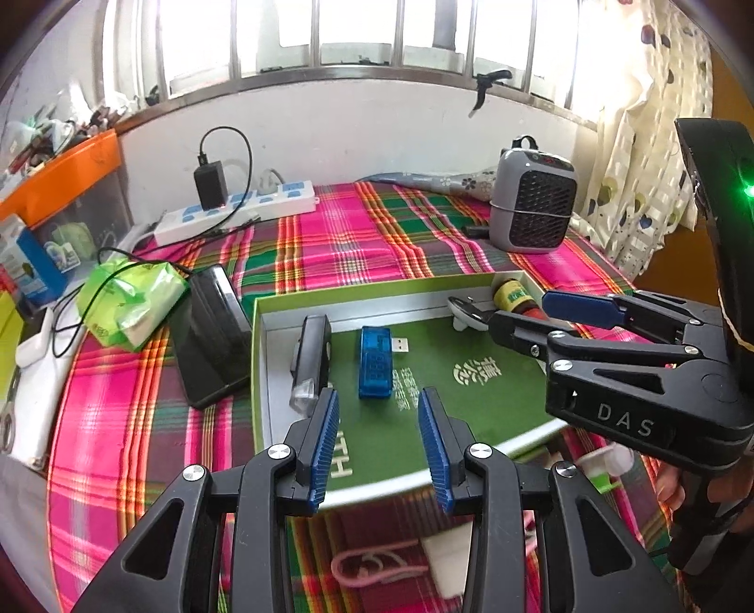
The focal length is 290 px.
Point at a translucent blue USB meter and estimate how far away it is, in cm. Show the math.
Pixel: (375, 365)
Edge pixels: (360, 362), (391, 362)
Size in pixels = 391 − 360 = 31 px
True size ≈ 2.1 cm
Depth = focal length × true size / size in pixels = 290 × 2.1 / 31 = 19.6 cm
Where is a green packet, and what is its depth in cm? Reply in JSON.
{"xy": [137, 299], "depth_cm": 19.2}
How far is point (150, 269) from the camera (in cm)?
22.3
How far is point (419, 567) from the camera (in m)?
0.11
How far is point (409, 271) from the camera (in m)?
0.30
